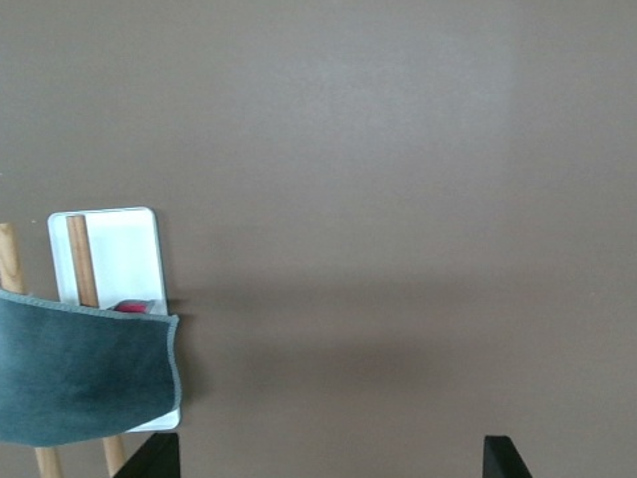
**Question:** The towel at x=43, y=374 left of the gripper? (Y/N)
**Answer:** Y

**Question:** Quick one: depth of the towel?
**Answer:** about 0.403m

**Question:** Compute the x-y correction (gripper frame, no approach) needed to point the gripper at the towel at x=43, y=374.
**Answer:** 0.247m to the left / 0.058m down

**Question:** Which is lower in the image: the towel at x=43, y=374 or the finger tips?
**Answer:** the finger tips

